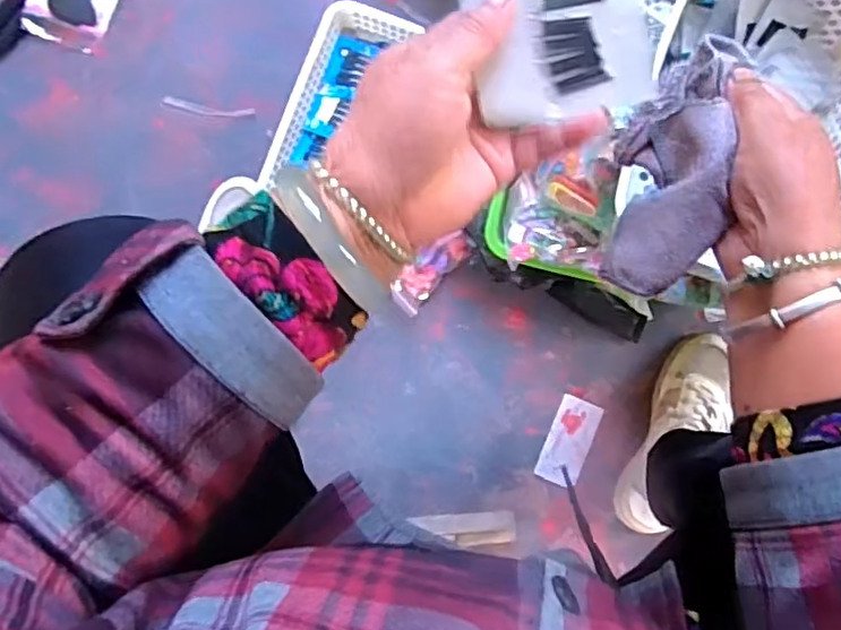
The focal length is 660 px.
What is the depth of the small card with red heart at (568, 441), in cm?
79.6
